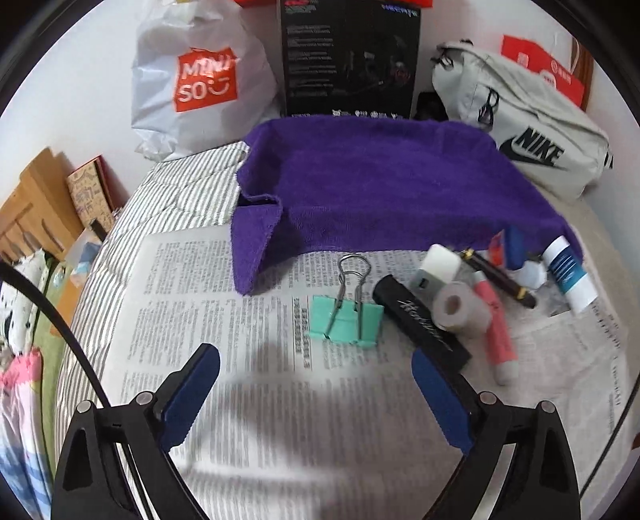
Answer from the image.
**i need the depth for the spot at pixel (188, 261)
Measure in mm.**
186

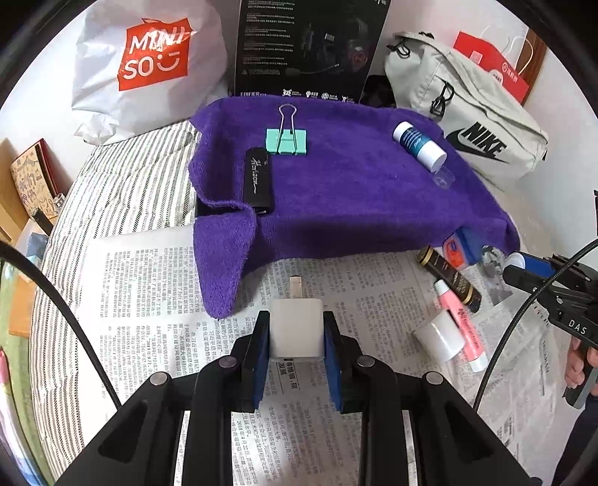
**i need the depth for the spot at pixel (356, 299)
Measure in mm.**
157

